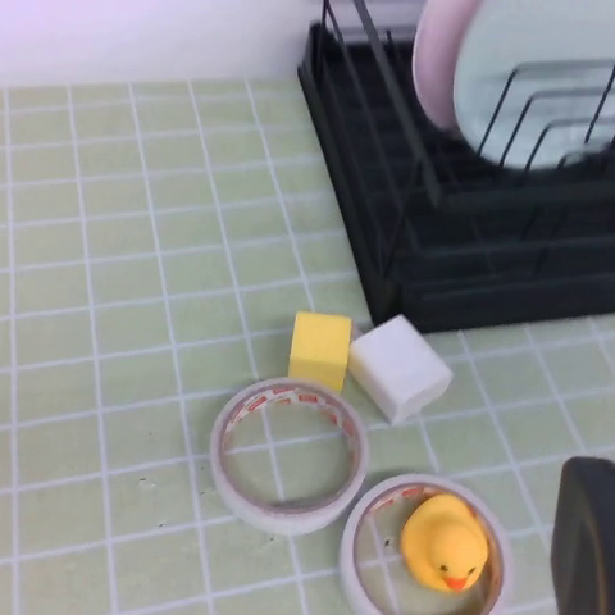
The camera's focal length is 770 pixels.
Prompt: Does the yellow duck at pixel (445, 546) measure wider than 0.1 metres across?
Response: no

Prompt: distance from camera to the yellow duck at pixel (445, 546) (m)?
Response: 0.411 metres

